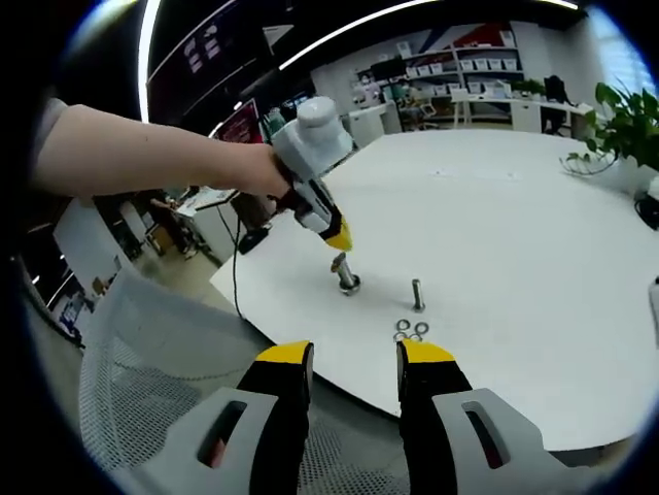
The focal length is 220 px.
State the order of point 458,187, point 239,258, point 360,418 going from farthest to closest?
point 239,258, point 458,187, point 360,418

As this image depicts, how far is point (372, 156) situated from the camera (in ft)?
3.012

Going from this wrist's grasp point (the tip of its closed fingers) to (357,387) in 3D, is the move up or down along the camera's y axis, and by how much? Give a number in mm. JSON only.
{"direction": "down", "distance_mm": 119}

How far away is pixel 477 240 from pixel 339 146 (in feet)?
0.966

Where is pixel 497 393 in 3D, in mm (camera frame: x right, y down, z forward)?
(171, 164, 155)

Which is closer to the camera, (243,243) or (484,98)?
(243,243)

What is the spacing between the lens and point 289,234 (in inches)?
23.45

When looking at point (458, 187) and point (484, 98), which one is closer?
point (458, 187)

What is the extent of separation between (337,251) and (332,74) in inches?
232.58

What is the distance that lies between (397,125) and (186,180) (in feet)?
13.558

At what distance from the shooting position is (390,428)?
176 mm

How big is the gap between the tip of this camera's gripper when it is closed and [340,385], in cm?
16.5

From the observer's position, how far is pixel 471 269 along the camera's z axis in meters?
0.303

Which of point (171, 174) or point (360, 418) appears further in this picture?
point (360, 418)

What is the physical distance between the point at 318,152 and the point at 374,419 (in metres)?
0.299

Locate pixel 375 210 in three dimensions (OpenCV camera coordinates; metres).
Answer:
(0.076, -0.090, 0.536)

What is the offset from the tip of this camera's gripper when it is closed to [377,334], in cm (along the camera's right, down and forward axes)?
(3.4, 6.6, 15.4)

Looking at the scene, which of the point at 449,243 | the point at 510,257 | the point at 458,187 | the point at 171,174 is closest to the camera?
the point at 171,174

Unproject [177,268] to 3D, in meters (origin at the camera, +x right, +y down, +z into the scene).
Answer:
(-2.978, 0.388, 3.028)

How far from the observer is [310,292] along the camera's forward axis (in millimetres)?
392

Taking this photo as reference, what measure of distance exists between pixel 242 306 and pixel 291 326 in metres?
0.156

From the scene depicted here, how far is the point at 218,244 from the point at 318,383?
2349 millimetres

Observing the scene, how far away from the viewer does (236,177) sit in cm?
20.2

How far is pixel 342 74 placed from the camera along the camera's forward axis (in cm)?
426.2

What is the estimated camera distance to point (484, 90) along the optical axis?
307.2cm

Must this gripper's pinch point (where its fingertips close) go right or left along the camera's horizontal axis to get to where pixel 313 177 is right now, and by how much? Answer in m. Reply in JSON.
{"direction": "left", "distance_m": 0.044}

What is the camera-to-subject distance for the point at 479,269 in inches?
11.67
